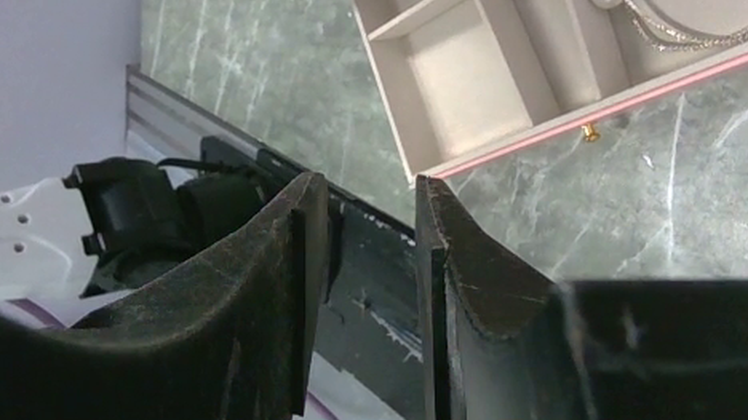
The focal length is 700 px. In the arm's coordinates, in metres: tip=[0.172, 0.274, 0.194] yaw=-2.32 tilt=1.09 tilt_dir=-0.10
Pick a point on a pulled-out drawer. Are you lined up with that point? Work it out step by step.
Pulled-out drawer: at (664, 85)
Going straight down, the gripper lands at: (745, 130)
Offset right in the picture ~ -0.017 m
Offset up in the picture ~ 0.018 m
Picture right, in the arm's axes = (cos(yaw), sin(yaw)) = (cos(-2.32), sin(-2.32)) = (-0.681, -0.732)
Picture up, in the arm's axes = (-sin(yaw), cos(yaw)) = (0.732, -0.681)
Move = offset right * picture right + offset up * picture up = -0.017 * (-0.681, -0.732) + 0.018 * (0.732, -0.681) = (0.025, 0.000) m
Target = tip + move = (0.172, 0.274) + (0.025, 0.000) = (0.197, 0.274) m
Length of the move = sqrt(0.025**2 + 0.000**2) = 0.025 m
Lined up (within 0.02 m)? 0.025 >= 0.02, so no
